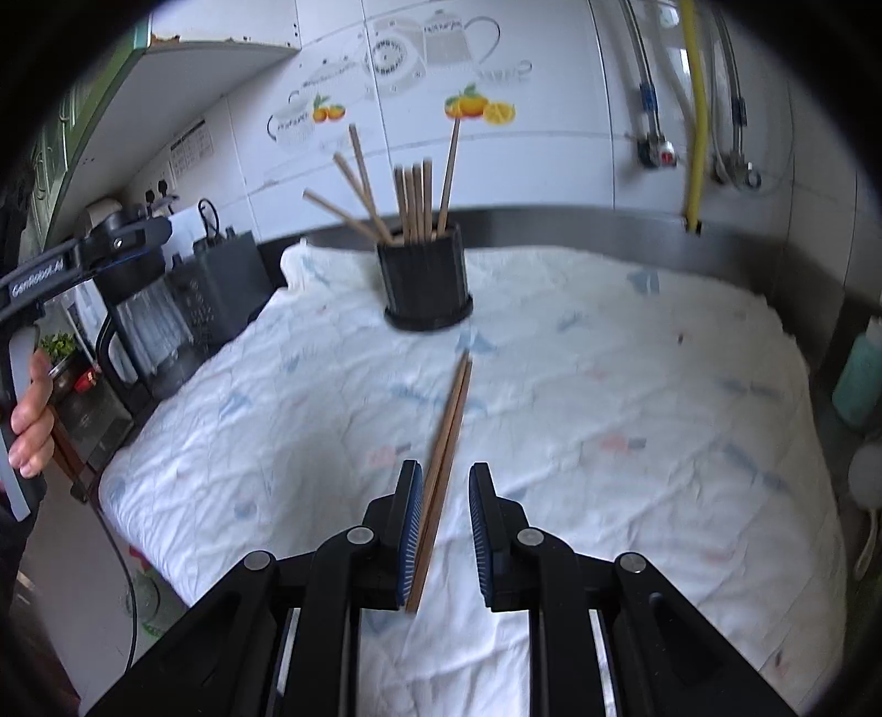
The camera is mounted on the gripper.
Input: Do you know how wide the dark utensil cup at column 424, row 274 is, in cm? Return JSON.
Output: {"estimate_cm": 9.5}
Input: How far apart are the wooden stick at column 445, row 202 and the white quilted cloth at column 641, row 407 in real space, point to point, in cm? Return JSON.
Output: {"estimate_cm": 26.7}
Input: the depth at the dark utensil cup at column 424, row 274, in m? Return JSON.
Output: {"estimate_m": 0.358}
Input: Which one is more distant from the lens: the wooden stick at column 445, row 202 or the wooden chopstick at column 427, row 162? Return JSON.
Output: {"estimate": "wooden stick"}
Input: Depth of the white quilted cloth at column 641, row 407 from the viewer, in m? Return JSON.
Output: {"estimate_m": 0.252}
